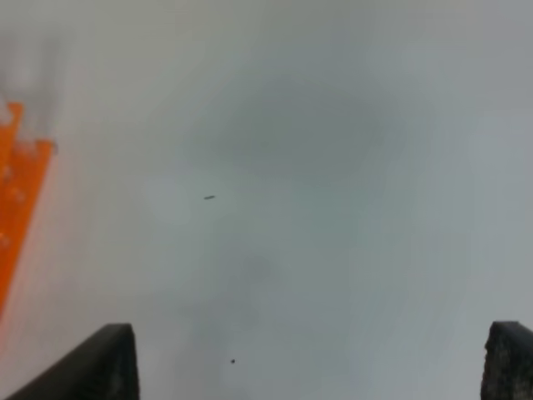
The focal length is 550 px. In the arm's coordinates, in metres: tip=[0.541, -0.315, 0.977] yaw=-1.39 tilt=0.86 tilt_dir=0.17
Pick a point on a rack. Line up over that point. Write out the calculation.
Rack: at (18, 200)
Going straight down, the gripper lands: below the image
Offset right in the image: about -0.183 m
Offset up in the image: about 0.155 m
Image right, in the arm's axes = (cos(yaw), sin(yaw)) = (cos(-1.39), sin(-1.39)) = (0.180, -0.984)
Image up, in the arm's axes = (-sin(yaw), cos(yaw)) = (0.984, 0.180)
Move = offset right * image right + offset up * image up = -0.183 * (0.180, -0.984) + 0.155 * (0.984, 0.180) = (0.120, 0.208) m
New position = tip + move = (0.541, -0.315) + (0.120, 0.208) = (0.661, -0.107) m
Length of the move = sqrt(0.120^2 + 0.208^2) = 0.240 m
Lined up already (within 0.02 m)? 0.240 >= 0.02, so no
